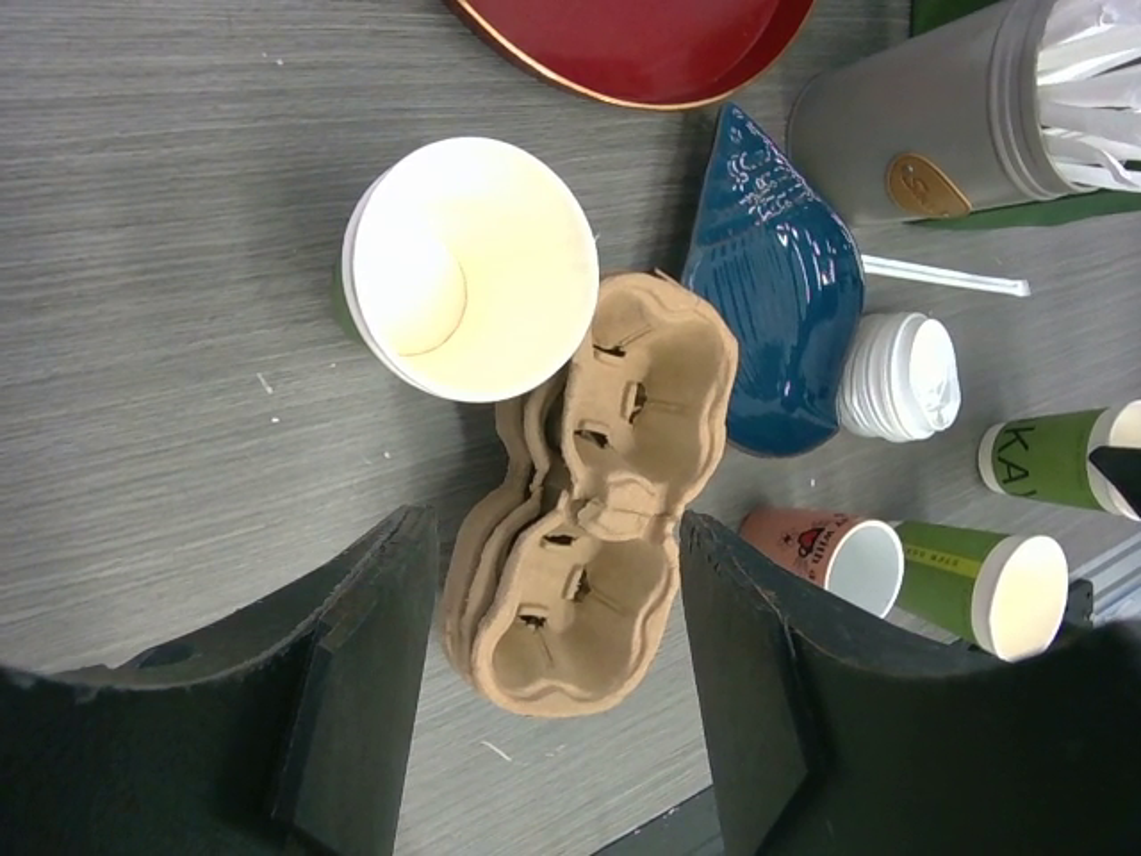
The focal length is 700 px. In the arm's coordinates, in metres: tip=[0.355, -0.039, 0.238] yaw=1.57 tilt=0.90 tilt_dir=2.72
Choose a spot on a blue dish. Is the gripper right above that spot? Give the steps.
Blue dish: pixel (774, 257)
Spot straight below the gripper: (353, 434)
Error right in the picture ≈ 0.251 m
Error up in the picture ≈ 0.102 m
Picture right, in the arm's axes = (cos(yaw), sin(yaw)) = (cos(1.57), sin(1.57)) = (0.001, 1.000)
Picture up, in the arm's axes = (-sin(yaw), cos(yaw)) = (-1.000, 0.001)
Move = error right × picture right + error up × picture up = 0.251 × (0.001, 1.000) + 0.102 × (-1.000, 0.001) = (-0.102, 0.251) m
Goal = tip + move = (0.355, -0.039) + (-0.102, 0.251) = (0.253, 0.212) m
Length of the move = √((-0.102)² + 0.251²) = 0.271 m
Lined up (within 0.02 m)? 0.271 ≥ 0.02, so no
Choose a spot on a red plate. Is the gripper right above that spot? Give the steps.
Red plate: pixel (660, 54)
Spot straight below the gripper: (353, 434)
Error right in the picture ≈ 0.173 m
Error up in the picture ≈ 0.213 m
Picture right, in the arm's axes = (cos(yaw), sin(yaw)) = (cos(1.57), sin(1.57)) = (0.001, 1.000)
Picture up, in the arm's axes = (-sin(yaw), cos(yaw)) = (-1.000, 0.001)
Move = error right × picture right + error up × picture up = 0.173 × (0.001, 1.000) + 0.213 × (-1.000, 0.001) = (-0.213, 0.173) m
Goal = tip + move = (0.355, -0.039) + (-0.213, 0.173) = (0.142, 0.134) m
Length of the move = √((-0.213)² + 0.173²) = 0.274 m
Lined up (within 0.02 m)? 0.274 ≥ 0.02, so no
